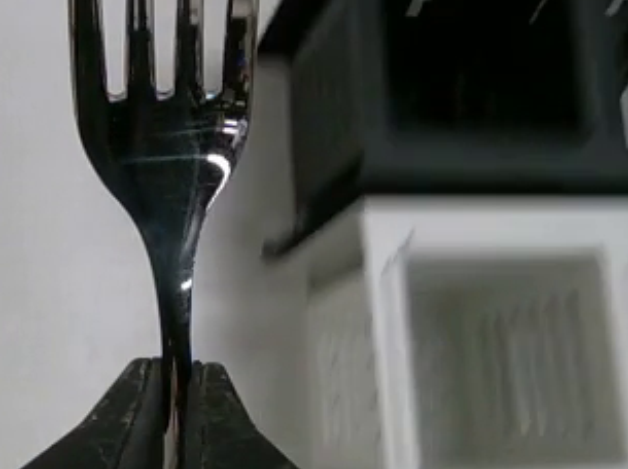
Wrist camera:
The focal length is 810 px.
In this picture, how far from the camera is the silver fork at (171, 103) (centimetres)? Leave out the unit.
12.8
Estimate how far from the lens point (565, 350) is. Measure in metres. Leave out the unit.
0.306
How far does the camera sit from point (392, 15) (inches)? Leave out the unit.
13.7
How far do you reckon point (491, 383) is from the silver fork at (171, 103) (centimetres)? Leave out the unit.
25.7
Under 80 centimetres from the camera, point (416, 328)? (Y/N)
Y
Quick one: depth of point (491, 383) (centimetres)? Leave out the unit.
35.1
